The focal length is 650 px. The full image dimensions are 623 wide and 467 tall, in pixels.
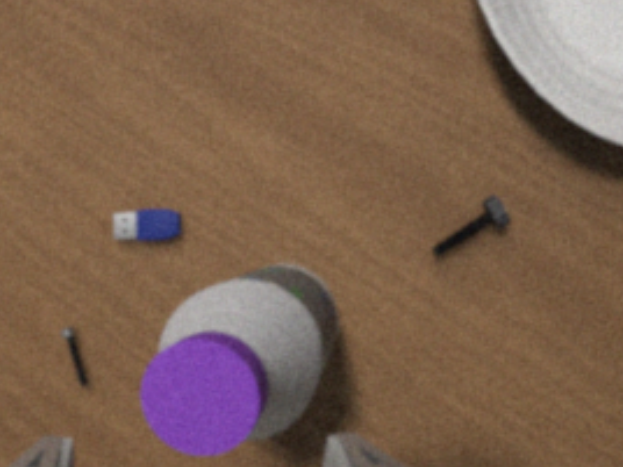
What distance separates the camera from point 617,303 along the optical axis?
27.4cm

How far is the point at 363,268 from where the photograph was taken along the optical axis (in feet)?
0.936

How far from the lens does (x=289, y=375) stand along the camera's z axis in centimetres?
17.9

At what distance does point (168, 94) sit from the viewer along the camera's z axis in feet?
0.962

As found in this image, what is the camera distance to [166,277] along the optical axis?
29.5 centimetres

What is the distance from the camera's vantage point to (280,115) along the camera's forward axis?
0.288 m

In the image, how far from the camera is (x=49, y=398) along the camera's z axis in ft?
0.991
